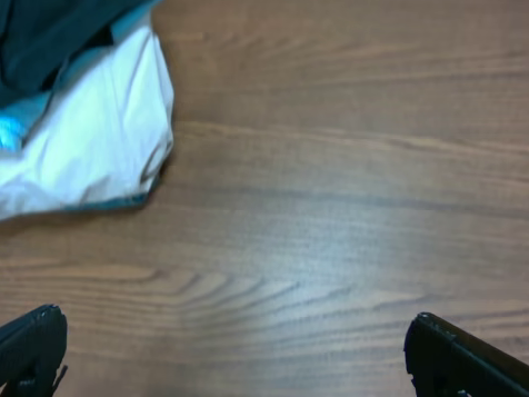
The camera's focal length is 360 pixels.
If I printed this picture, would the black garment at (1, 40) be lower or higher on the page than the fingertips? In the picture, the black garment at (1, 40) appears higher than the fingertips.
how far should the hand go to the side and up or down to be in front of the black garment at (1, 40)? Approximately 16.0 centimetres left and 6.1 centimetres up.
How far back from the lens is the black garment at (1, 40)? I'd say 24.2 centimetres.
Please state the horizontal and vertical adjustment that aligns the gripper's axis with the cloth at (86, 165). Go 12.4 centimetres left and 3.3 centimetres down.
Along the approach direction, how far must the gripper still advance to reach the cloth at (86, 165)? 20.3 centimetres along the approach axis.
